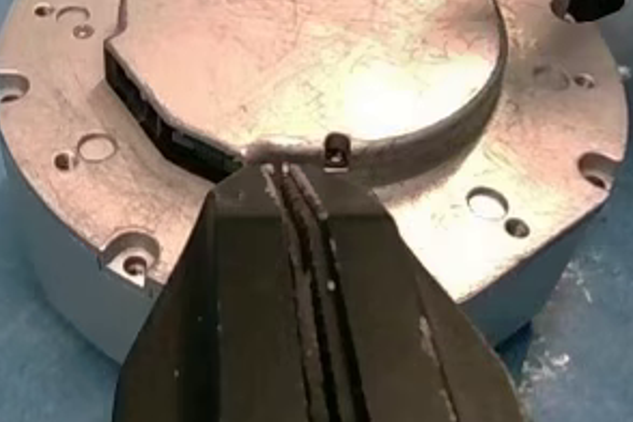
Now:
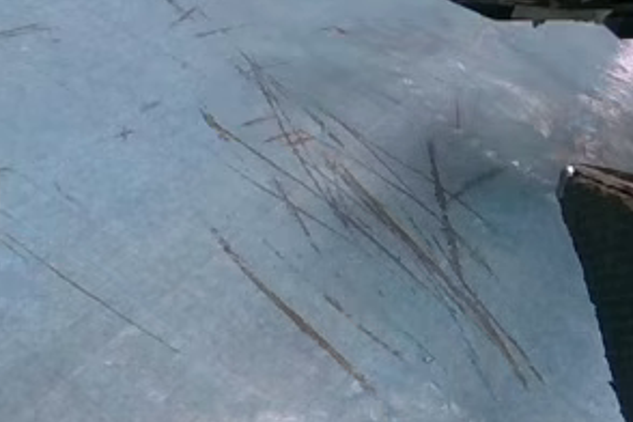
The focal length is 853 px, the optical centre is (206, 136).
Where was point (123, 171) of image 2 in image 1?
hidden
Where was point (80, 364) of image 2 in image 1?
hidden
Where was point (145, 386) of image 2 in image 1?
hidden
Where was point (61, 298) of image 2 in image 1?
hidden
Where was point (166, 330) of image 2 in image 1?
hidden
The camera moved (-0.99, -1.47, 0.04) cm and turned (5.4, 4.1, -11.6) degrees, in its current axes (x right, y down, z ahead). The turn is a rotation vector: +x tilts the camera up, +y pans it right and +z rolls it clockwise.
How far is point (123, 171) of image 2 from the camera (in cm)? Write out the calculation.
Same point in image 1: hidden, so can't triangulate
Estimated depth ~ 18.7 cm
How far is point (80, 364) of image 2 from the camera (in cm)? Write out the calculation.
Same point in image 1: hidden, so can't triangulate
Estimated depth ~ 14.0 cm
